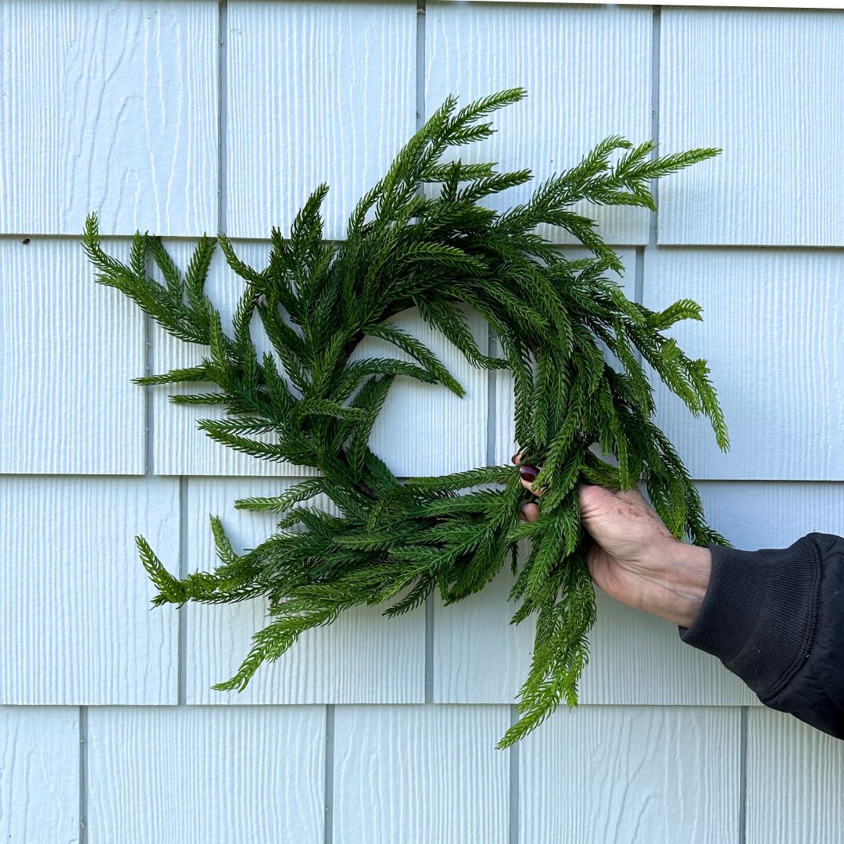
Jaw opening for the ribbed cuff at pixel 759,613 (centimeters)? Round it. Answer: 10 cm
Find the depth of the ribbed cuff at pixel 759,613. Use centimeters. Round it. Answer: 68 cm
